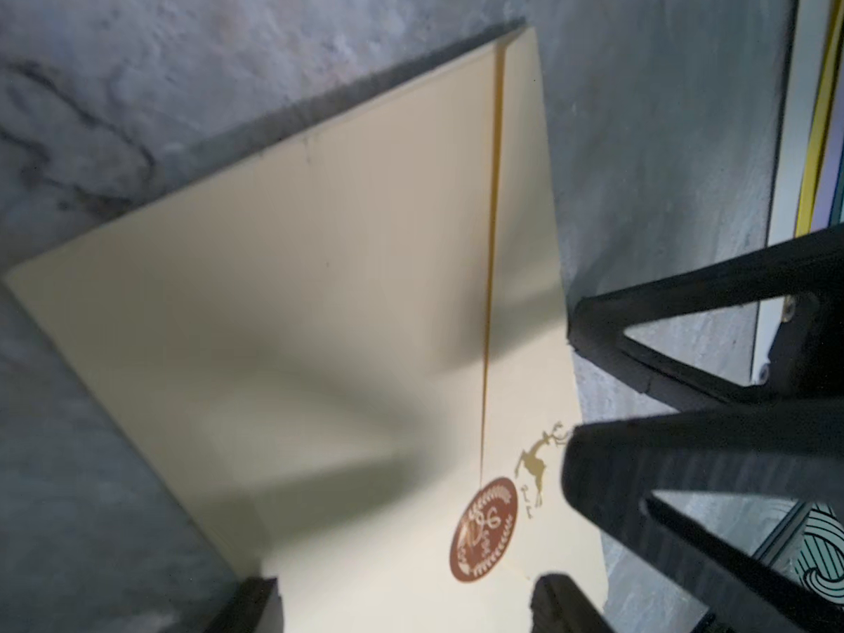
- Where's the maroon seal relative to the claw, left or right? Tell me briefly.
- Right, judging by the image.
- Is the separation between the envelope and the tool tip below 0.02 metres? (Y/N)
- N
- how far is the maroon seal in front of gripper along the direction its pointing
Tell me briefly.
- 0.040 metres more.
